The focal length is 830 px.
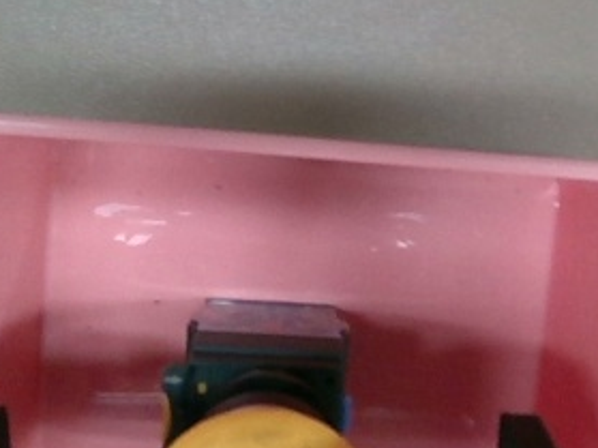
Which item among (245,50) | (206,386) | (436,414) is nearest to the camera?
(206,386)

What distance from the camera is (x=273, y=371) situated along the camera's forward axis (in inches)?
6.81

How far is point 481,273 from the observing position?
0.701ft

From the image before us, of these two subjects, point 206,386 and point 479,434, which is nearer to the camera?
point 206,386

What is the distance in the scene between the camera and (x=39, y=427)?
0.217 meters

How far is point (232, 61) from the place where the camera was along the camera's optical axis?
20.1 cm

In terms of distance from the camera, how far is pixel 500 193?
0.687 feet

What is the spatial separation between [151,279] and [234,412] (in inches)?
3.05

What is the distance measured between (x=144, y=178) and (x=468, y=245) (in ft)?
0.272

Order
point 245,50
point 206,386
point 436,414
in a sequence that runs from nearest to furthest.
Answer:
point 206,386 < point 245,50 < point 436,414

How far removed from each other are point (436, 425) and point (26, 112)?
13.1 centimetres

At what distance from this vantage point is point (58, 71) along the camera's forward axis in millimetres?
200

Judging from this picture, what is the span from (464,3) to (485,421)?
0.108 m

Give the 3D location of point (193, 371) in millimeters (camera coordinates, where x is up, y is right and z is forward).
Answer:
(-30, -21, 173)

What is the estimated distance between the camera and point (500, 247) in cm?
21.2

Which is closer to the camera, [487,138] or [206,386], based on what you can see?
[206,386]

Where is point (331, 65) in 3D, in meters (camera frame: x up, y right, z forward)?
(0.039, 0.008, 0.202)

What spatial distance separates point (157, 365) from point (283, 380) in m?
0.056

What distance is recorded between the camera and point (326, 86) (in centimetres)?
20.3

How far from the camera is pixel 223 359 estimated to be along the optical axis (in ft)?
0.573

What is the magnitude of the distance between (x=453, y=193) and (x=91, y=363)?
3.97 inches

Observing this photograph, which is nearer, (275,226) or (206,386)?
(206,386)

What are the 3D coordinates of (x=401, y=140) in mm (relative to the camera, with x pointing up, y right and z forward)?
(21, 26, 207)
